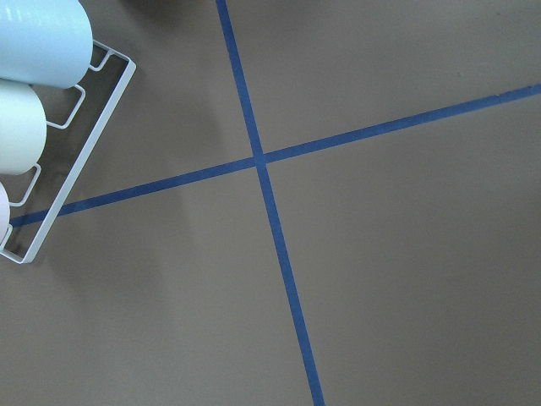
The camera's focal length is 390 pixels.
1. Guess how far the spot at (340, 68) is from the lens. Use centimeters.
38.4 cm.
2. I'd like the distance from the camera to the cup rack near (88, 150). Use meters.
0.389 m.
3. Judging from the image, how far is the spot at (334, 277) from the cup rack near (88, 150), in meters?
0.270 m.
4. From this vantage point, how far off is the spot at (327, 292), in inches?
14.6 in.
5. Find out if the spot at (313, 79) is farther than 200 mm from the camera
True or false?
True.
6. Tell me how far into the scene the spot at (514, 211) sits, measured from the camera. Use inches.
14.4 in.
